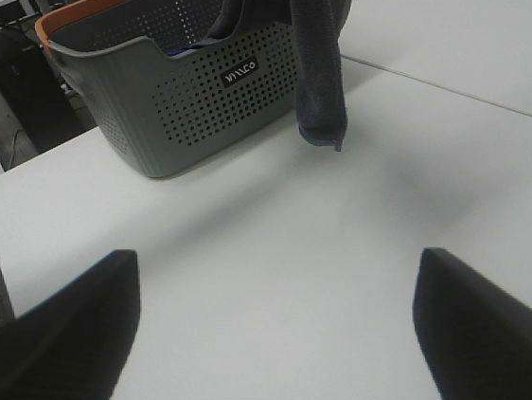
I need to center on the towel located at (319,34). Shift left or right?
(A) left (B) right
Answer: B
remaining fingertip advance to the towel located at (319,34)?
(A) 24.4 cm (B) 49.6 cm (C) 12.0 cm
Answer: A
